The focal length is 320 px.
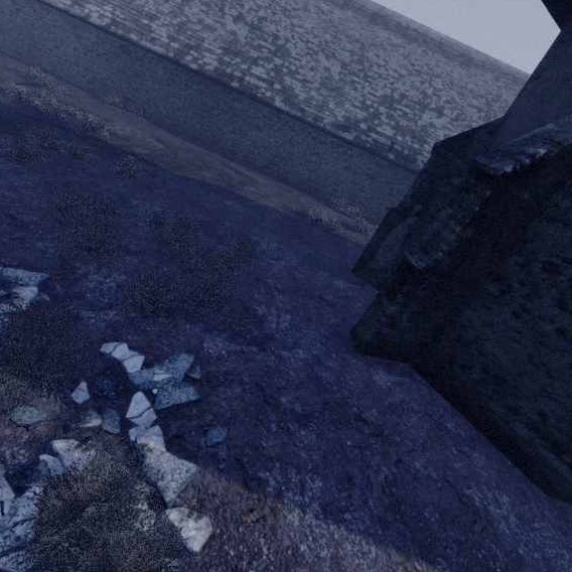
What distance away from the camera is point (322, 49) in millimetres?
16220

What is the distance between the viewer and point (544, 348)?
5.41 m

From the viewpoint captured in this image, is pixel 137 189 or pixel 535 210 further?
pixel 137 189

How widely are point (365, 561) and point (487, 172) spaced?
552 centimetres

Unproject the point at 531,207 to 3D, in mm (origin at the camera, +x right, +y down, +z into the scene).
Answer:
(3996, -1274, 5287)

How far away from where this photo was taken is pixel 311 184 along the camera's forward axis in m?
16.3

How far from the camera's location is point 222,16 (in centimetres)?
1559

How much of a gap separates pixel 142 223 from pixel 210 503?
20.7ft

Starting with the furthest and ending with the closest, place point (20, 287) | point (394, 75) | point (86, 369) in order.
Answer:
point (394, 75)
point (20, 287)
point (86, 369)

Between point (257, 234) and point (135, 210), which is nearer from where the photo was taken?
point (135, 210)

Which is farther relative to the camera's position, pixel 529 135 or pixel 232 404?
pixel 529 135

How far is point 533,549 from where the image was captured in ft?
15.3

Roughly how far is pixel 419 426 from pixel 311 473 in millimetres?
2508

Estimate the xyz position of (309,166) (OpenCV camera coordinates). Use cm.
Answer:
(116, -591, 1592)

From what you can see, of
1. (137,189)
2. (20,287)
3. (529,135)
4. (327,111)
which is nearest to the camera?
(20,287)

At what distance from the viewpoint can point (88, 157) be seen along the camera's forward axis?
9568mm

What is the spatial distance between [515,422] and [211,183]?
11.0 metres

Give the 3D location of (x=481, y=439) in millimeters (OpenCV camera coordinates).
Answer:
(3672, 2883, 6116)

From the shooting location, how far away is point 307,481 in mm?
4179

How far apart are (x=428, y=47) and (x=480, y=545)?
71.2 ft

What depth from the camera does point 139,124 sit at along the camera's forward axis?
1448 cm

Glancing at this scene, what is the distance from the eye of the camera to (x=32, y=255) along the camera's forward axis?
552 centimetres

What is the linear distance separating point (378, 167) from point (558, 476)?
1333 centimetres
